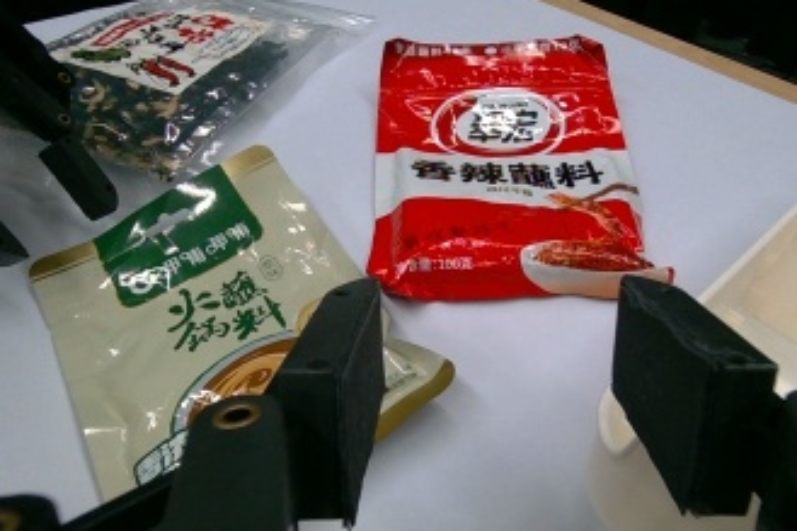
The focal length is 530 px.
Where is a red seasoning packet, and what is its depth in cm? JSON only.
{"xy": [507, 207], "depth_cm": 27.7}
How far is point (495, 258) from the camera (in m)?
0.246
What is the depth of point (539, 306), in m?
0.252
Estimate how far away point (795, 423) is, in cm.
6.3
